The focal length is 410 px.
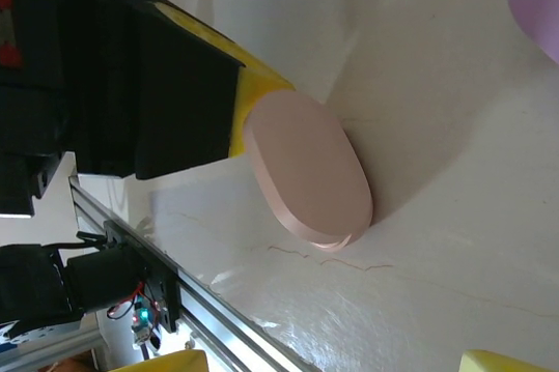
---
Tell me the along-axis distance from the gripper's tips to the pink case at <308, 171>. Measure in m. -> 0.064 m in the pointing direction.
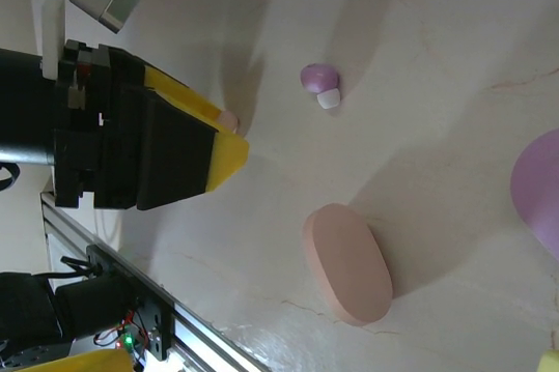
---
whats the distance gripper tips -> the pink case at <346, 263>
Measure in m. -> The pink case at <346, 263> is 0.095 m away.
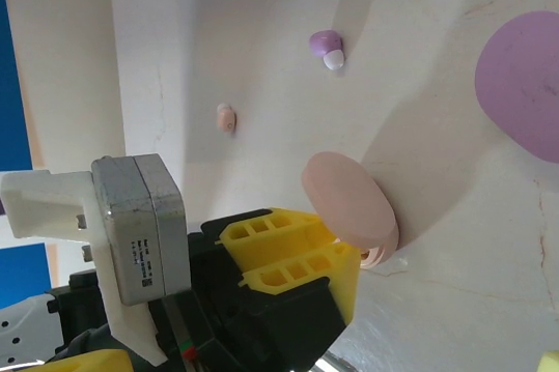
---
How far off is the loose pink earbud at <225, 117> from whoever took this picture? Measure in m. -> Approximately 0.359 m.
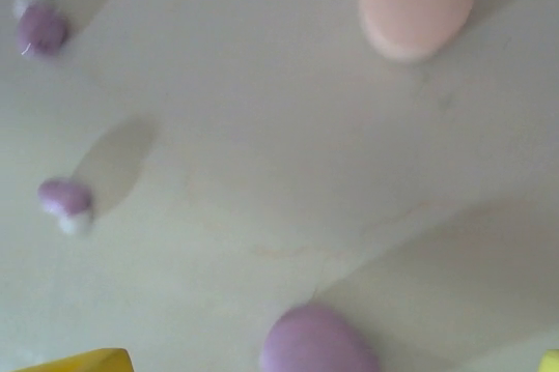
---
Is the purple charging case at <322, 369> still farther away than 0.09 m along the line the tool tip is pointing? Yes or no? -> no
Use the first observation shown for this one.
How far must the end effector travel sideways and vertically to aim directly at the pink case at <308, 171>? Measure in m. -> Move the gripper 0.009 m to the left and 0.026 m up.
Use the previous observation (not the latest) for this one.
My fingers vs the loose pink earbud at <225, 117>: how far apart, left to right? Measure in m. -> 0.095 m to the left, roughly.
